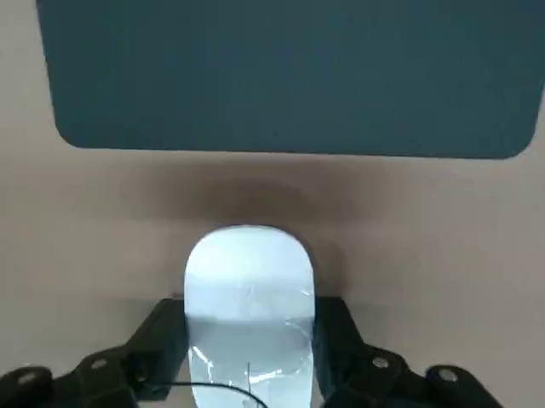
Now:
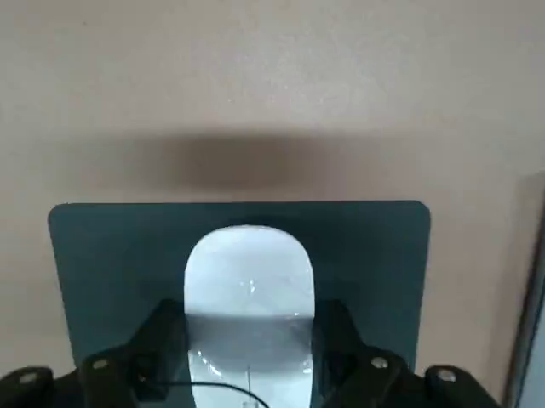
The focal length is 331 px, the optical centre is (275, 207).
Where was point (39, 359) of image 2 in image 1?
out of view
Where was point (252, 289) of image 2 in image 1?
moved
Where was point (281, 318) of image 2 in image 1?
moved
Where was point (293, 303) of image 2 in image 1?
moved
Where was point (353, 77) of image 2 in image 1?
out of view
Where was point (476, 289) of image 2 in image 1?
out of view
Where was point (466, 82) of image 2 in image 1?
out of view
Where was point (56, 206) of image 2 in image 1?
out of view
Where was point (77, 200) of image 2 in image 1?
out of view
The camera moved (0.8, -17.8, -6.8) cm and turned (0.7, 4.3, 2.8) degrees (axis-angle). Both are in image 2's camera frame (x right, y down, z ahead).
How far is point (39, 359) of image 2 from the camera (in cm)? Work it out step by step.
Match in image 1: out of view, so can't triangulate
Depth ≈ 19.9 cm
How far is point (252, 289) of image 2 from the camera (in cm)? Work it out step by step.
Match in image 1: it moved, so can't triangulate
Depth ≈ 13.2 cm
